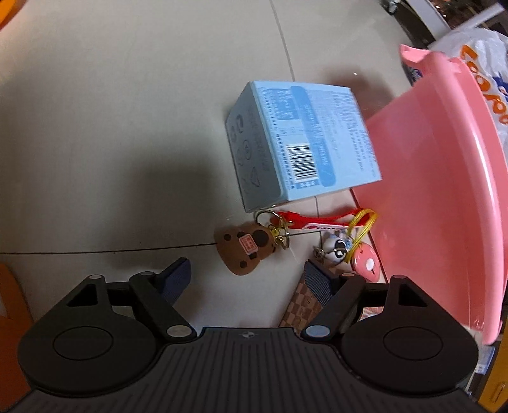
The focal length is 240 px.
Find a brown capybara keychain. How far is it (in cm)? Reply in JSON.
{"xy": [246, 249], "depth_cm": 16.4}
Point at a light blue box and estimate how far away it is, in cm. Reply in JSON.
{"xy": [302, 143], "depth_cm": 13.9}
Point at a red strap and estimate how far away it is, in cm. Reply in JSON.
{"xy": [305, 219], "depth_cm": 19.7}
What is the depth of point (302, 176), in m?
0.136
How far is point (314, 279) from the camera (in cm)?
12.8
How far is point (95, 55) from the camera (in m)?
0.166
